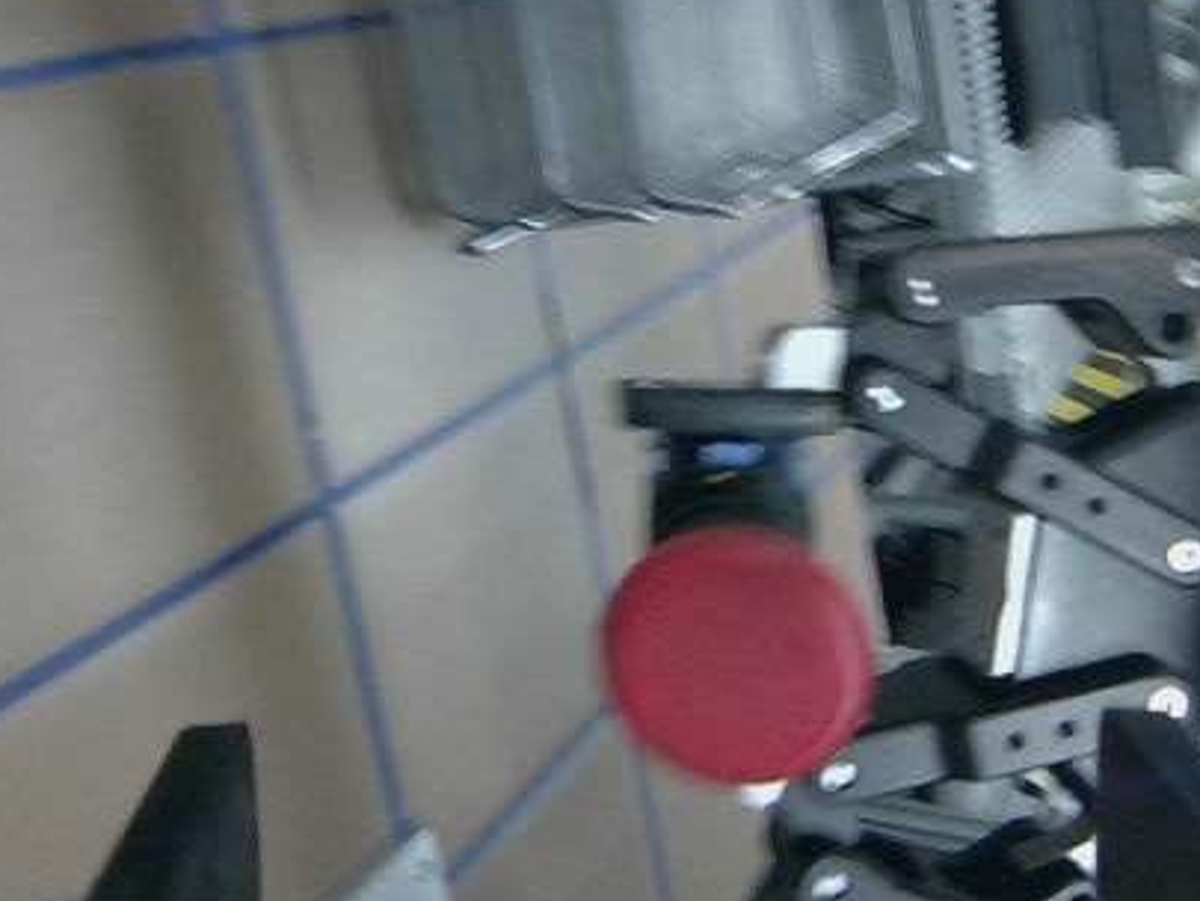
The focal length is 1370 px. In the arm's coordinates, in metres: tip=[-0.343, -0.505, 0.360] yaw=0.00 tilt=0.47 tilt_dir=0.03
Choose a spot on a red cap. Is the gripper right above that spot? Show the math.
Red cap: at (739, 653)
Where the gripper would land: (136, 330)
Offset right in the image: about 0.035 m
Offset up in the image: about -0.009 m
Image right, in the arm's axes = (cos(yaw), sin(yaw)) = (cos(0.00), sin(0.00)) = (1.000, 0.000)
Image up, in the arm's axes = (-sin(yaw), cos(yaw)) = (0.000, 1.000)
Move = offset right * image right + offset up * image up = 0.035 * (1.000, 0.000) + (-0.009) * (0.000, 1.000) = (0.035, -0.009) m
New position = tip + move = (-0.343, -0.505) + (0.035, -0.009) = (-0.308, -0.514) m
Distance to move = sqrt(0.035^2 + (-0.009)^2) = 0.036 m
Lined up (within 0.02 m)? 0.036 >= 0.02, so no
